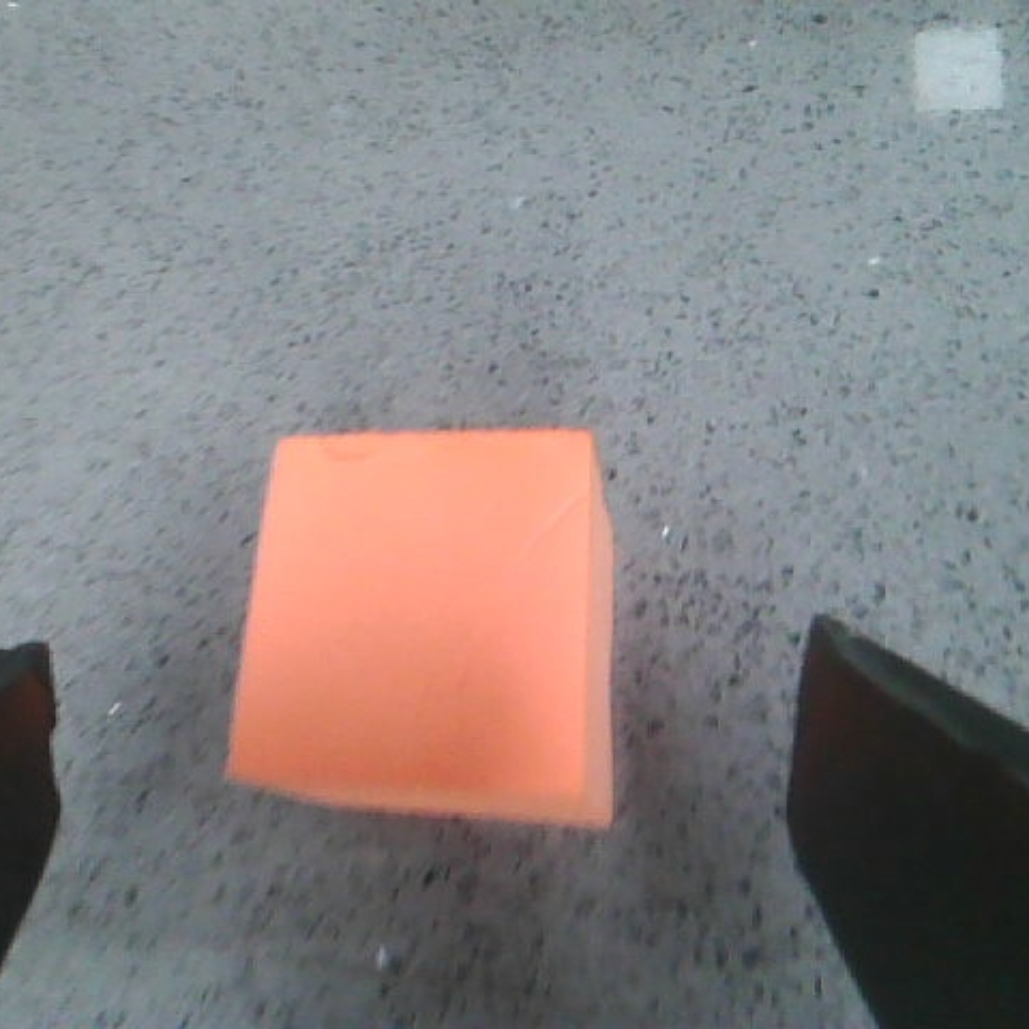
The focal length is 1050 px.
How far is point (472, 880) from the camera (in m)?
0.217
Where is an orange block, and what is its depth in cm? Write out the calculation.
Position in the image: (427, 659)
Edges: (420, 434), (420, 811)
Apparent span = 811 - 434 = 377 px
True span ≈ 6.5 cm
Distance from the camera = focal length · true span / apparent span = 1050 · 6.5 / 377 = 18.1 cm
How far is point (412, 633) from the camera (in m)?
0.177
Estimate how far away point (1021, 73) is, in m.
0.256
